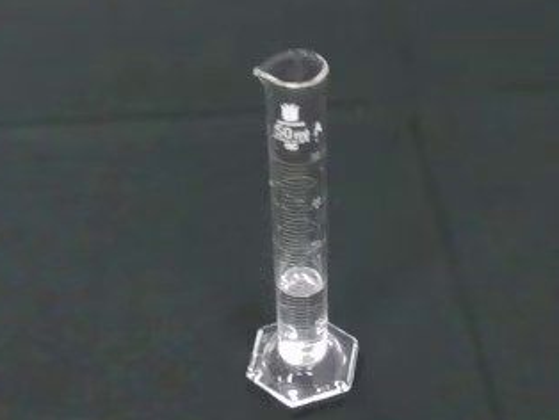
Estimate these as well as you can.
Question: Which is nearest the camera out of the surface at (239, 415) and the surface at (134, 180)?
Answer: surface at (239, 415)

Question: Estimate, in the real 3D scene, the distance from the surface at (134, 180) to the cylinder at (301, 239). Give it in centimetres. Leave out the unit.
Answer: 22.4

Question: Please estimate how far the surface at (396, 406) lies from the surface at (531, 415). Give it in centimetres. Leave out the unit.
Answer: 7.0

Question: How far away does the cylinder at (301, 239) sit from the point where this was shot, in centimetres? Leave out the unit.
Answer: 51.2

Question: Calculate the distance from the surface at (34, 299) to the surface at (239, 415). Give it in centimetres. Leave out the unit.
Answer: 14.7

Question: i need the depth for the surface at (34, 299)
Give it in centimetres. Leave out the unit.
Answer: 63.3

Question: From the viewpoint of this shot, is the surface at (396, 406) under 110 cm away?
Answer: Yes.

